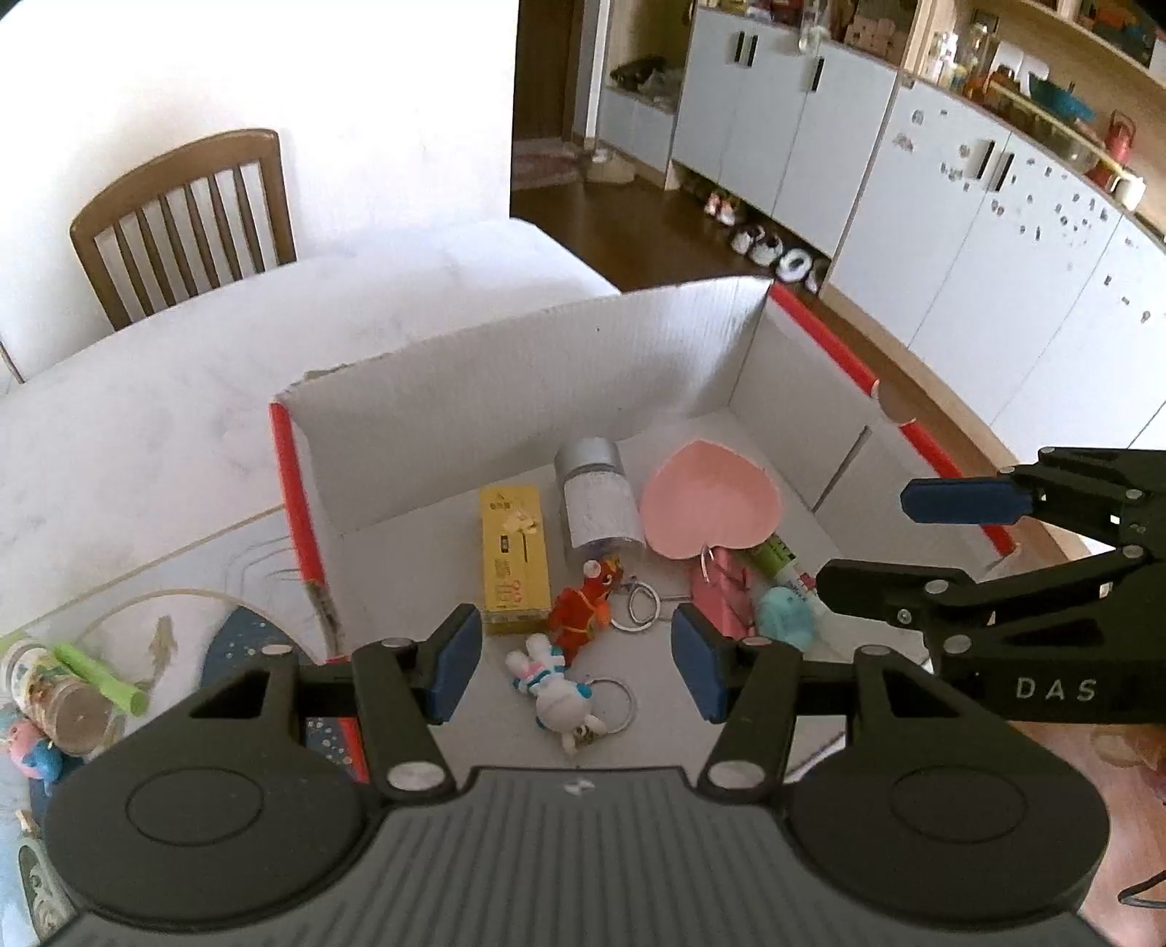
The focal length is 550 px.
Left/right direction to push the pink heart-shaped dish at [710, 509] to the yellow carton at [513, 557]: left.
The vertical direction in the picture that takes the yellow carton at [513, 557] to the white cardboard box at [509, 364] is up.
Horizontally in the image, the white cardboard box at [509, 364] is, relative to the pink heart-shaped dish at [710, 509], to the left.
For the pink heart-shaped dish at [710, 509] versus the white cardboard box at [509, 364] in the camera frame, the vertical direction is down.
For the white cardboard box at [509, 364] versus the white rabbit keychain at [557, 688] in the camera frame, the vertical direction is up.
